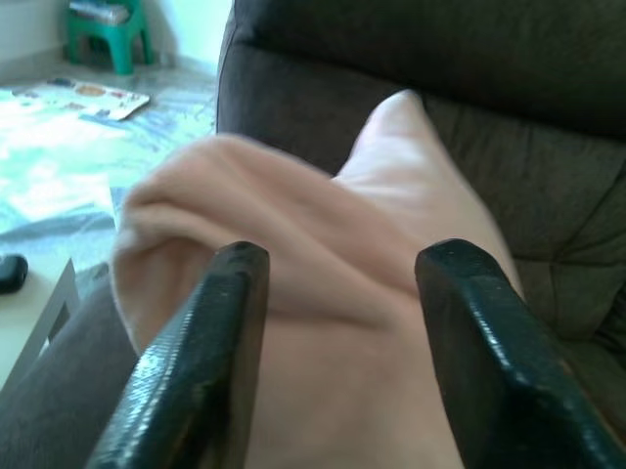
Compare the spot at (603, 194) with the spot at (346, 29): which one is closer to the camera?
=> The spot at (346, 29)
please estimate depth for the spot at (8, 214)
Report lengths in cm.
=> 125.2 cm
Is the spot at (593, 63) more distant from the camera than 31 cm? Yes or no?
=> Yes
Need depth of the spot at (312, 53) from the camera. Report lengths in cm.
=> 52.4 cm
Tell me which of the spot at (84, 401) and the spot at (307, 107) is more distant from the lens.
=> The spot at (307, 107)
